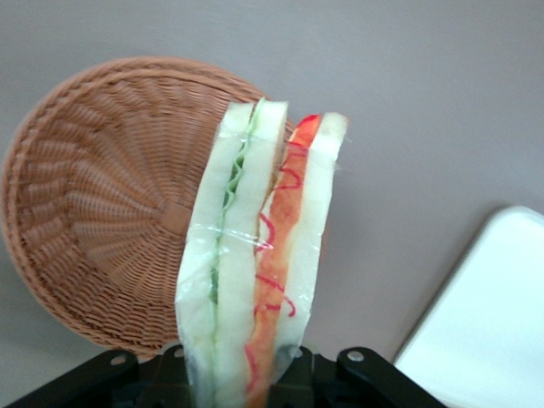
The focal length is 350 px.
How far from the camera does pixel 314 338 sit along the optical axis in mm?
433

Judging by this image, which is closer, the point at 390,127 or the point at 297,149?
the point at 297,149

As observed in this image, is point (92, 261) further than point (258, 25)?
Yes

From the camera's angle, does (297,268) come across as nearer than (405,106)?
Yes

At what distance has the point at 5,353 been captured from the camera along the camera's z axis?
41.4 centimetres

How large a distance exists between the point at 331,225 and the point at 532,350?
324mm

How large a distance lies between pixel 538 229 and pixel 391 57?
10.32 inches

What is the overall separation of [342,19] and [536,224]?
12.36 inches

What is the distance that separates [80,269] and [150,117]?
17.4 centimetres

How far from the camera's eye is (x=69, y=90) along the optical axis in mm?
285

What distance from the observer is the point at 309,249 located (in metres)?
0.113

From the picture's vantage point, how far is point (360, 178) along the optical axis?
1.238 ft

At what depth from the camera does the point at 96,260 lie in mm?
368

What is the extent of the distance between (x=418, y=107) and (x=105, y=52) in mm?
309

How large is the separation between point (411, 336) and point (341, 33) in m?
0.360

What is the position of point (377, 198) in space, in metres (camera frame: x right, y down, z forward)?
(0.115, -0.006, 0.385)

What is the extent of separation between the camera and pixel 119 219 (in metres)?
0.360

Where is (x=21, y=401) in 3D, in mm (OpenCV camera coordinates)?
(-67, 53, 93)

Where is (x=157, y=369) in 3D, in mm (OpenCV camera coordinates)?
(-35, 51, 106)

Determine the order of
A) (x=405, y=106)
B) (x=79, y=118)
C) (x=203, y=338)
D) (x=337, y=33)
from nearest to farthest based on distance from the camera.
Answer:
(x=203, y=338) → (x=79, y=118) → (x=337, y=33) → (x=405, y=106)

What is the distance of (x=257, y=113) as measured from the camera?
129 millimetres

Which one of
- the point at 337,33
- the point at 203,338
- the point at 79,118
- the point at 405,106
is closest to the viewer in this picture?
the point at 203,338

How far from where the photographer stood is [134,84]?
0.987 ft
